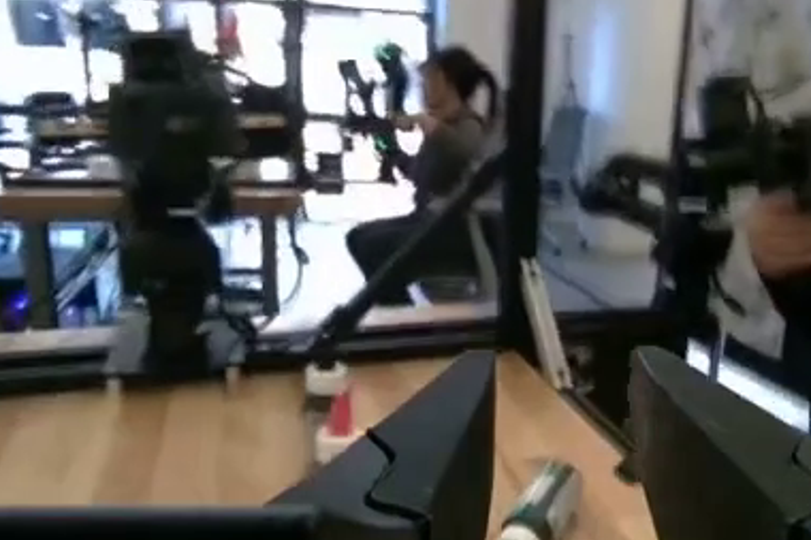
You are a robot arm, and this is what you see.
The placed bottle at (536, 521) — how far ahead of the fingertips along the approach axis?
~25.4 cm
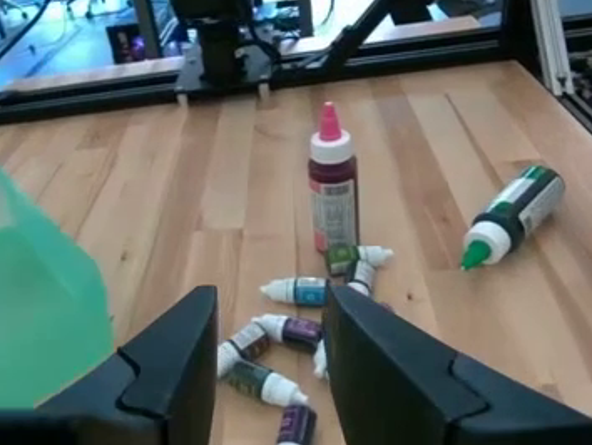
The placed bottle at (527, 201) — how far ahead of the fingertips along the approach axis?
~26.6 cm
